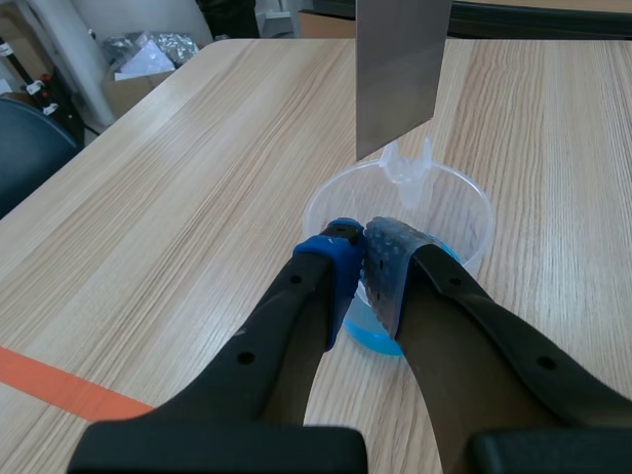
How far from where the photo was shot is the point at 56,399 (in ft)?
0.838

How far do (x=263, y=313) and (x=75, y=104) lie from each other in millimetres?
2466

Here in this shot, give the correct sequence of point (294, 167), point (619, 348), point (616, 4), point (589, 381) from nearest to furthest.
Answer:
point (589, 381)
point (619, 348)
point (294, 167)
point (616, 4)

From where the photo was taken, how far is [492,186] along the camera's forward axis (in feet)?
1.083

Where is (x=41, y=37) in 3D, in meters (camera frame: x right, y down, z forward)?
(-1.342, -0.978, 1.993)

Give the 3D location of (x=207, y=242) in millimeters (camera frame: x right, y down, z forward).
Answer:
(-89, 5, 334)

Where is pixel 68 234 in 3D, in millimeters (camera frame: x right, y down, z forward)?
(-225, -2, 369)

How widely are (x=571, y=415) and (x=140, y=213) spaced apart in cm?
37.9

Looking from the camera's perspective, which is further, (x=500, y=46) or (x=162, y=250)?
(x=500, y=46)

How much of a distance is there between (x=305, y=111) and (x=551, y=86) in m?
0.264

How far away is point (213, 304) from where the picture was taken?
290 millimetres

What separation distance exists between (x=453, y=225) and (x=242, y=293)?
15.4cm

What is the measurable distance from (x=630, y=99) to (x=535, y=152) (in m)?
0.133

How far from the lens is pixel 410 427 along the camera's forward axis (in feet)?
0.698

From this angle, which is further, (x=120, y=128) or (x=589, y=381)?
(x=120, y=128)

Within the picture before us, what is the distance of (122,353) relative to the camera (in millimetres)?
273

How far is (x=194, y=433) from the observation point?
0.044 meters

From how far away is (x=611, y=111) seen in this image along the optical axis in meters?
0.375

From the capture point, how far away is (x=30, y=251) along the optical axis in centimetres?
36.0

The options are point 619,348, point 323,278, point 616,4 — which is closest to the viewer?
point 323,278

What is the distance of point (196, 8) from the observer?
2.151 meters

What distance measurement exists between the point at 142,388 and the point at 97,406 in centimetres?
2.7

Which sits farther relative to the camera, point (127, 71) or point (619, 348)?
point (127, 71)
